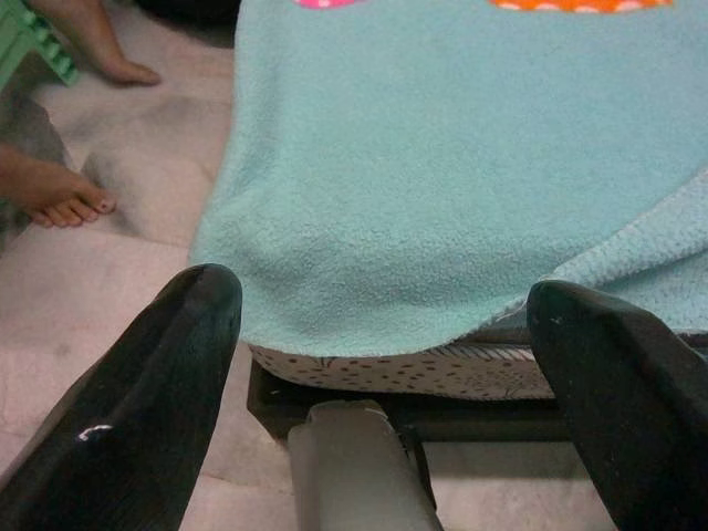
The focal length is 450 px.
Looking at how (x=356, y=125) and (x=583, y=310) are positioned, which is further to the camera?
(x=356, y=125)

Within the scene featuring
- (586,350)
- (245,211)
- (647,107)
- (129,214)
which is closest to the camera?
(586,350)

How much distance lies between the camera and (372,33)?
10.88 inches

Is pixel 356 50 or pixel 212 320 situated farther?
pixel 356 50

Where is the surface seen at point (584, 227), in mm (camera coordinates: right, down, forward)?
(106, -17, 209)

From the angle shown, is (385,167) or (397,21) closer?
(385,167)

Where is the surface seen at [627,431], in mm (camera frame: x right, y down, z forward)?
(41, 25, 67)

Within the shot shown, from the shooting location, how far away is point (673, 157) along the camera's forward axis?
0.23 metres

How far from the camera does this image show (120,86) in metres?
0.85

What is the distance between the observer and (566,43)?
0.925 ft

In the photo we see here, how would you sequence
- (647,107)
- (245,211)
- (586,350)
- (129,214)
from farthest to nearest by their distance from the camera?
(129,214)
(647,107)
(245,211)
(586,350)

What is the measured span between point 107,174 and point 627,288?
2.661 ft

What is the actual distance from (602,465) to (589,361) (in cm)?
1.7

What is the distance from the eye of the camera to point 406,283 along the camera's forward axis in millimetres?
206

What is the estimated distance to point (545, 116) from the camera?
247 mm

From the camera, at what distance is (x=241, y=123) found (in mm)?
227

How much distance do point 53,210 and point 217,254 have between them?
0.65 meters

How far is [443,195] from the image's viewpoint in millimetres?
216

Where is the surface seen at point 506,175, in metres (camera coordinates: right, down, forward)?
(0.074, -0.044, 0.223)

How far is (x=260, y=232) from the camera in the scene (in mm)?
205

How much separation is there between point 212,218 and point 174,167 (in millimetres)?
644

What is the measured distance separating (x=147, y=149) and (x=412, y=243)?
2.428ft
